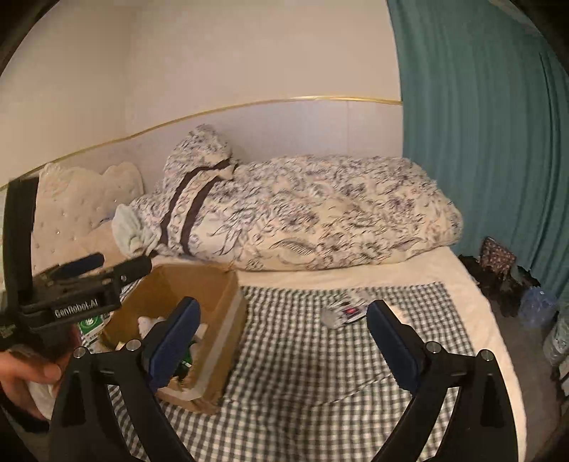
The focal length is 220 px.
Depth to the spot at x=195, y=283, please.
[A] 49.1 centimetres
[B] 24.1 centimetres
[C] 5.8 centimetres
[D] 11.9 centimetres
A
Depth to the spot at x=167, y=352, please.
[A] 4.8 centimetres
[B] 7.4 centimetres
B
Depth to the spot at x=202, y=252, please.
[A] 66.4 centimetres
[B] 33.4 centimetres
A
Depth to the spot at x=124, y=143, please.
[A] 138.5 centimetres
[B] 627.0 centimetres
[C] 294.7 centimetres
A
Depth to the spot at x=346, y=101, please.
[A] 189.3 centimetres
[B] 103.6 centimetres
B
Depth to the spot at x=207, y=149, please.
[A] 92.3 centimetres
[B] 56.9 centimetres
A
